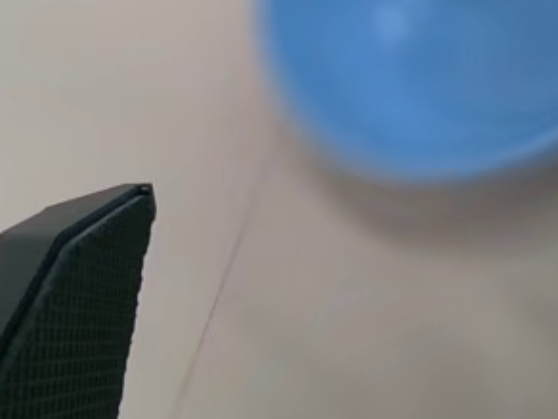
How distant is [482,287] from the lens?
0.697ft

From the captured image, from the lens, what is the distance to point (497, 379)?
0.200 meters

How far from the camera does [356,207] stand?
0.253 metres

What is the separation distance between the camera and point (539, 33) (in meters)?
0.209

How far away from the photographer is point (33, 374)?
6.9 centimetres

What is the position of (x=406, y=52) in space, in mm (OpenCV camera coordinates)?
(40, -49, 231)

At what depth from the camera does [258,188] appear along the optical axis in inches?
11.10

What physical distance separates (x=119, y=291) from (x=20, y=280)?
20 mm

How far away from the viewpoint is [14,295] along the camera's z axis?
0.071m

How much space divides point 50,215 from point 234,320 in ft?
0.639

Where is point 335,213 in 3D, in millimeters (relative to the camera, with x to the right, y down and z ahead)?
(20, 1, 258)

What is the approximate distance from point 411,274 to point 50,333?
0.171 m

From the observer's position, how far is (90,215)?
87mm

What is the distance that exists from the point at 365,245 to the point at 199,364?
85 millimetres

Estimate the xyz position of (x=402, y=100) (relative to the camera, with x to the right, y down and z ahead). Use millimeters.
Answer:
(37, -33, 224)

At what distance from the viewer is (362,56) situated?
0.230 m

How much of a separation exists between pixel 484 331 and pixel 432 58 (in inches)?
3.30
